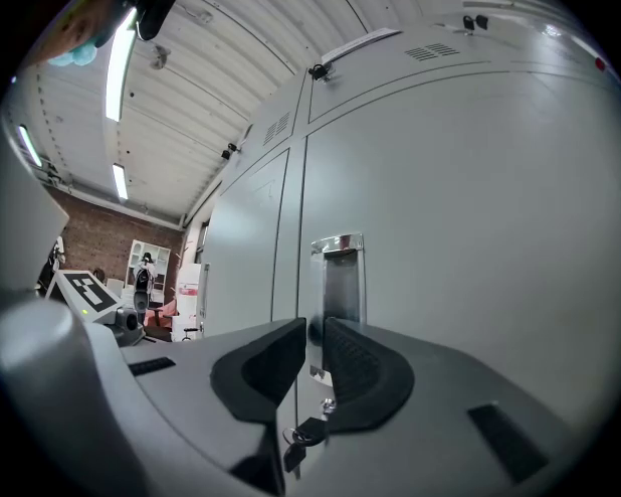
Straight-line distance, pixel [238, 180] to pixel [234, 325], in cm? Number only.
26.7
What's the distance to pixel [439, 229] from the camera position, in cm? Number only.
6.9
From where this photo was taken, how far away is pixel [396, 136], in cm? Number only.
9.4
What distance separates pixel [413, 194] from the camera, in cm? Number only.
8.1
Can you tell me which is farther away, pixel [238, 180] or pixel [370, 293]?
pixel [238, 180]
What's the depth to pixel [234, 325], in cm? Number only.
17.3
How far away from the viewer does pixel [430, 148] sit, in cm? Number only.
7.6
